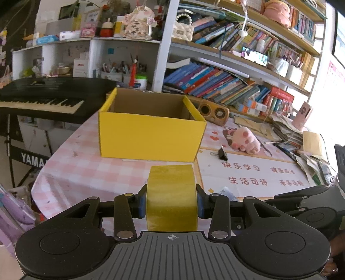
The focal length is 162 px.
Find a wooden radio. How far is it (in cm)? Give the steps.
Pixel: (213, 112)
Edge pixels: (198, 105), (227, 119)
Size in pixels = √((227 − 198)² + (119 − 105)²) = 32 px
Actual size ≈ 13.6 cm
Depth = focal length × actual size / size in pixels = 162 × 13.6 / 32 = 68.8 cm
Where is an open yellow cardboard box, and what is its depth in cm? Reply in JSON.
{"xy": [150, 131], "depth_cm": 34.1}
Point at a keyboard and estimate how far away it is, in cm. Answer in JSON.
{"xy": [43, 97], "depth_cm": 56.0}
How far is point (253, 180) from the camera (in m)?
0.404
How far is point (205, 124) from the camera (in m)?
0.355
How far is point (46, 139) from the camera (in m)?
0.947
